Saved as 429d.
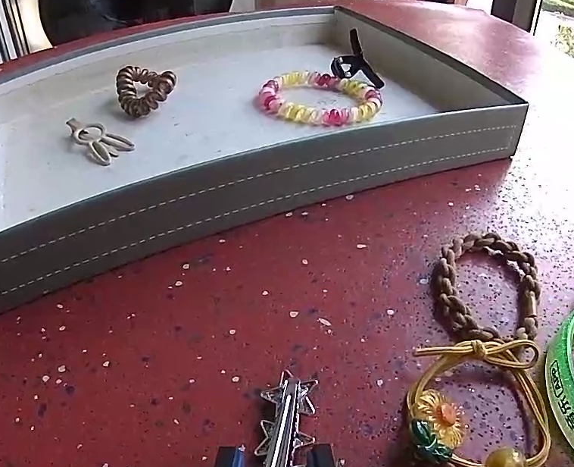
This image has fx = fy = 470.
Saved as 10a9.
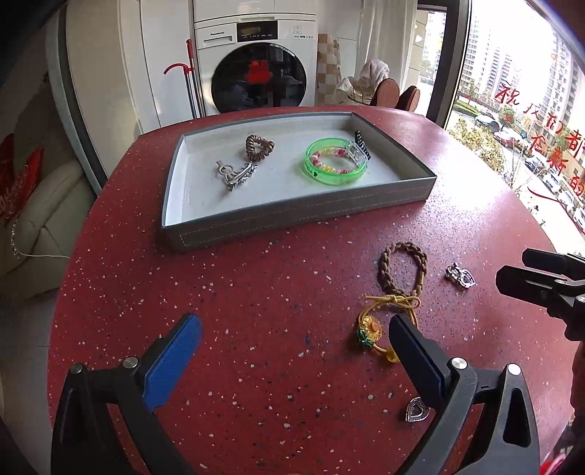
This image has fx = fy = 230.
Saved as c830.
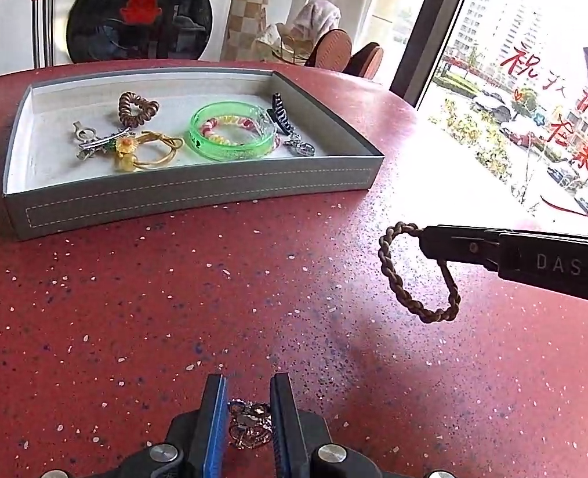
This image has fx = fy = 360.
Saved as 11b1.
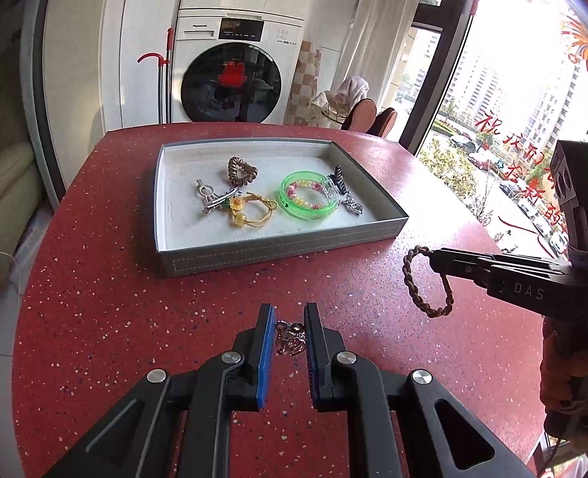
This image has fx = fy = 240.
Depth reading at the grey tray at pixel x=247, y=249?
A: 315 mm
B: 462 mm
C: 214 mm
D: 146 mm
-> C
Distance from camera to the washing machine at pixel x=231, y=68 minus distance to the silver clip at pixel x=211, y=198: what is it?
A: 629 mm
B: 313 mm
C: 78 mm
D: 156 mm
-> A
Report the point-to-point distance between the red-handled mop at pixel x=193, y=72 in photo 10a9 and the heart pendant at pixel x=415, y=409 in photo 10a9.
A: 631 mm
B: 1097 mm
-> B
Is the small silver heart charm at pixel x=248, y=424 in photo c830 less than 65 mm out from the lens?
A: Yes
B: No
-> B
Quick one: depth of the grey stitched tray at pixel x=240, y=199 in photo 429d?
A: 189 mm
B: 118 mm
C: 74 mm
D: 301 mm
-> A
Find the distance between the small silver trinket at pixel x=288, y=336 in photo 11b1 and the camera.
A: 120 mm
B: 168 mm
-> A
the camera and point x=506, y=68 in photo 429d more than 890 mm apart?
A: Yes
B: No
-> B
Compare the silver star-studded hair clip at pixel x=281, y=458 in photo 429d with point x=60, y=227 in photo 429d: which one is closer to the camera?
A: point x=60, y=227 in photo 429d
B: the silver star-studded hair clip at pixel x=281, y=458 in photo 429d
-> B
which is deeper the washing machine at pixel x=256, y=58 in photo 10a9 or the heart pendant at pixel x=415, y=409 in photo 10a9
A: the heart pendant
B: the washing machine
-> B
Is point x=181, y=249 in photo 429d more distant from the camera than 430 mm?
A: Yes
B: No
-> B
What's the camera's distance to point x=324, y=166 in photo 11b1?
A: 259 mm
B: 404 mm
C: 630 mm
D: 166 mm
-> B
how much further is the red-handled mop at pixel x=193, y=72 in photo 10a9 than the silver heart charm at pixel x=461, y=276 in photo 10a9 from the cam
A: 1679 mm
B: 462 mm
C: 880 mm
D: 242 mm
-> B
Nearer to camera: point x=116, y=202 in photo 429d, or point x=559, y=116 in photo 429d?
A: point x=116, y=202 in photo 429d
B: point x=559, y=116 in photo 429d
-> A
